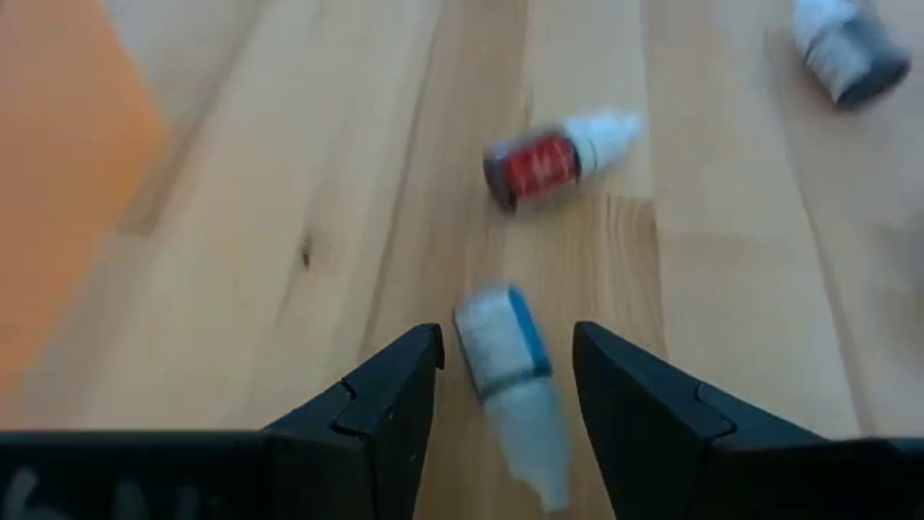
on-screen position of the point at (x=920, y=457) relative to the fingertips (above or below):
below
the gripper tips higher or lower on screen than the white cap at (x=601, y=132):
lower
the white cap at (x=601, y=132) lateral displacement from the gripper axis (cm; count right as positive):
3
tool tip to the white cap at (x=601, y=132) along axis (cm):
4
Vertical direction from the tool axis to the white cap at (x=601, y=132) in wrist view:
up
